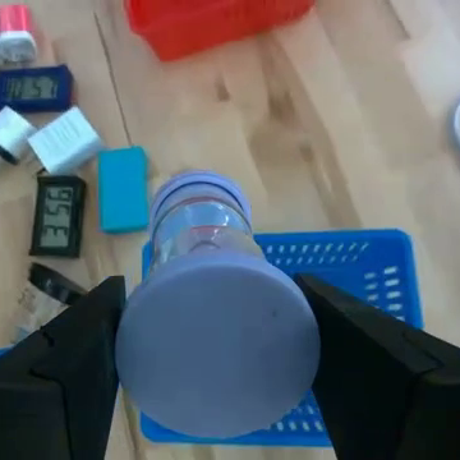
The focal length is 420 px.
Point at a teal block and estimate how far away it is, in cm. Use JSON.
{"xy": [123, 189], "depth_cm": 31.3}
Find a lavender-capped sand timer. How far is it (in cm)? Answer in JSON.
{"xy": [214, 300], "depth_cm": 8.7}
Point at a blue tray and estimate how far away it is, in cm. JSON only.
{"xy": [371, 276], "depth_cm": 26.6}
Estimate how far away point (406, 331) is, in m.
0.074
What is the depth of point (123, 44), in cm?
35.8
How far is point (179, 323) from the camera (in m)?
0.089
